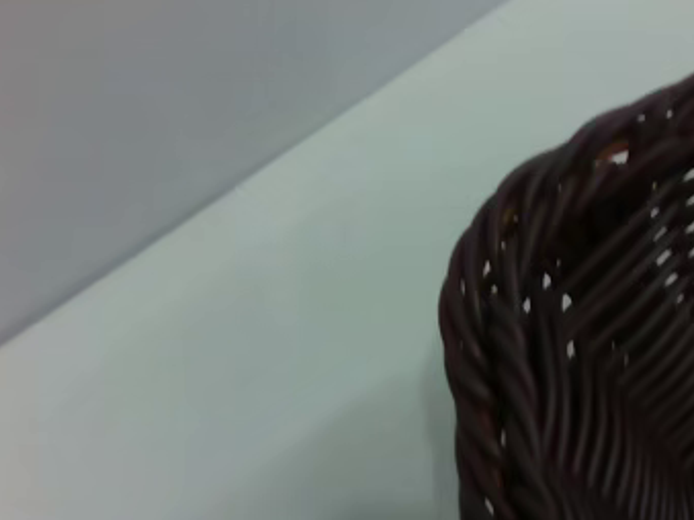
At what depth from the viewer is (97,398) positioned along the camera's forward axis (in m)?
0.350

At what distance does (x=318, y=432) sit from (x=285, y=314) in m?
0.040

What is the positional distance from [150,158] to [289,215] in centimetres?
4.4

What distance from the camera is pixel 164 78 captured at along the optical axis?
336 mm

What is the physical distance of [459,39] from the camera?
0.386 m

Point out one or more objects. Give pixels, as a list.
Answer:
- basket (674, 449)

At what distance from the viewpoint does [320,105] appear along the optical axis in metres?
0.376

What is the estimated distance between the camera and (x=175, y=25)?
32.5 centimetres

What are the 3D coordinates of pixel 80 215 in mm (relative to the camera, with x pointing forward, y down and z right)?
(354, -12, -75)

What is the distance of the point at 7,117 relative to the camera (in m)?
0.316

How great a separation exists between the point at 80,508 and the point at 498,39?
184mm

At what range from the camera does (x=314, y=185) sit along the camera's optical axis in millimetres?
371

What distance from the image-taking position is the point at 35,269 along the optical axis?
1.178 ft

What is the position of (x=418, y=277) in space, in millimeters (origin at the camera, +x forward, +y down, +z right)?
(342, 5, 20)
